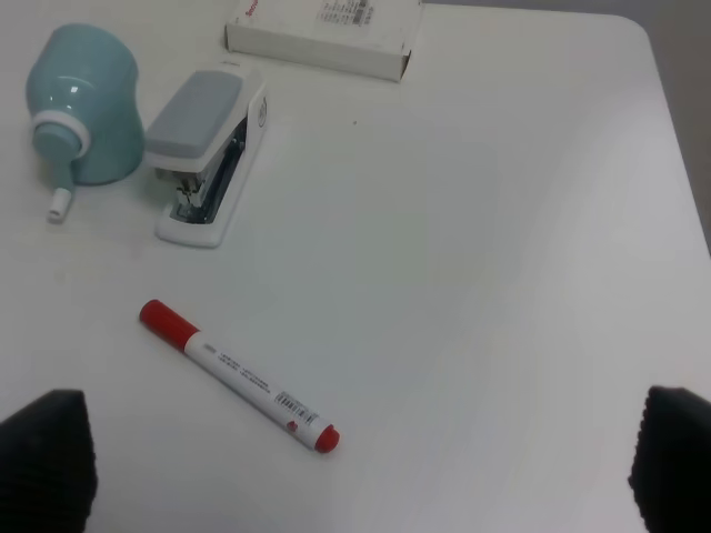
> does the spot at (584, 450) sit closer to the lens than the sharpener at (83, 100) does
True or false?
True.
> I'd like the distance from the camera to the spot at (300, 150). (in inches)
19.9 inches.
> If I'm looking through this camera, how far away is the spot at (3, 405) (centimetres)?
37.4 centimetres.
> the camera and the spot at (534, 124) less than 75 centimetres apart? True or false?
True.
